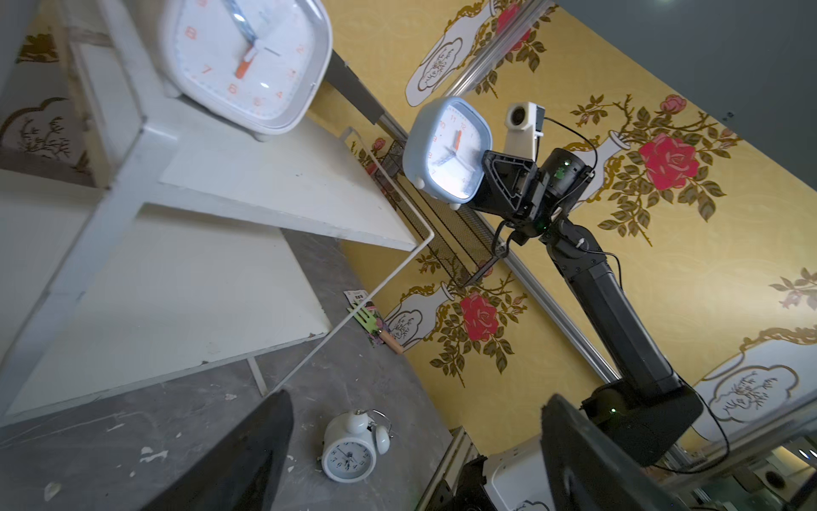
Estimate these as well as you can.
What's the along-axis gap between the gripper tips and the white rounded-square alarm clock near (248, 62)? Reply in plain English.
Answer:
Roughly 5.6 inches.
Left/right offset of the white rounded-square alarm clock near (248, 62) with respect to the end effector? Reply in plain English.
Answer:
About 3.9 inches to the left, I think.
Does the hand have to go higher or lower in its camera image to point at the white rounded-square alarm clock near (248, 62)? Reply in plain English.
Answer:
I'd say up.
